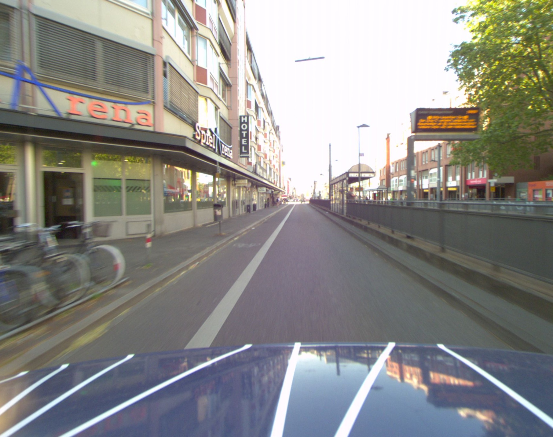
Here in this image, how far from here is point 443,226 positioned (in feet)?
16.1

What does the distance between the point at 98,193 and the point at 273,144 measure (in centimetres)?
4113

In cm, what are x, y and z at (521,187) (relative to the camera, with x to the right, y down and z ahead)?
(2865, -354, 3006)

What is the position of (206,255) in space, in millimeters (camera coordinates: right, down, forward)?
(-1961, 1019, 8186)

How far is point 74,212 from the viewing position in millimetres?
9717

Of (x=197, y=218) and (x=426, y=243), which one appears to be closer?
(x=426, y=243)

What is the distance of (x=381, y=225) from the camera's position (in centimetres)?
885

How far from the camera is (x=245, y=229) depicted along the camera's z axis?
1419cm

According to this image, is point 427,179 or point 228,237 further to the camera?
point 427,179

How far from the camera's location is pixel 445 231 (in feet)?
16.2

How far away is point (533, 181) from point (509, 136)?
43.3ft

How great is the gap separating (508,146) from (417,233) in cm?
3045

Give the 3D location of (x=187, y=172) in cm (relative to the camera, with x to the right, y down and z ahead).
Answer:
(-417, -222, 1347)

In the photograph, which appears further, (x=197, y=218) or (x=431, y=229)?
(x=197, y=218)

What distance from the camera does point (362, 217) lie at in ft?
38.4

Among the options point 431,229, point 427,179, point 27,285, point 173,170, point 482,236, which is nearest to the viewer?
point 27,285

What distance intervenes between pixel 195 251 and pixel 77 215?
387 centimetres

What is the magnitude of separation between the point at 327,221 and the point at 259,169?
11.4 metres

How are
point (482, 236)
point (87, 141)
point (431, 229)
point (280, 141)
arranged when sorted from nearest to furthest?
point (482, 236) → point (431, 229) → point (87, 141) → point (280, 141)

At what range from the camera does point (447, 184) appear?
40.7 metres

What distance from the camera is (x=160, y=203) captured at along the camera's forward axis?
1047 cm

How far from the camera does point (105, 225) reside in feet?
31.0

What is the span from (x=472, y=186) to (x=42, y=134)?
43429mm
